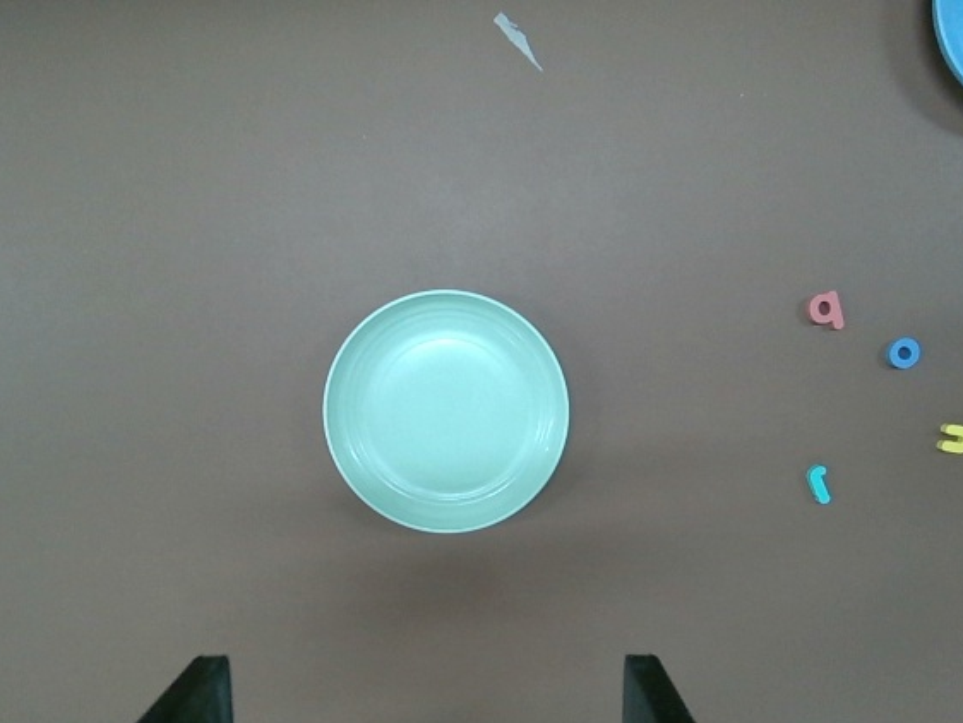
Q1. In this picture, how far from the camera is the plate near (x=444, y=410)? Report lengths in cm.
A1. about 55.1cm

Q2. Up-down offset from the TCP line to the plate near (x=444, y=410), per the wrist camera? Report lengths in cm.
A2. 3.5cm up

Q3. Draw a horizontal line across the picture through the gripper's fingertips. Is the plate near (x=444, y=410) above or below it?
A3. above

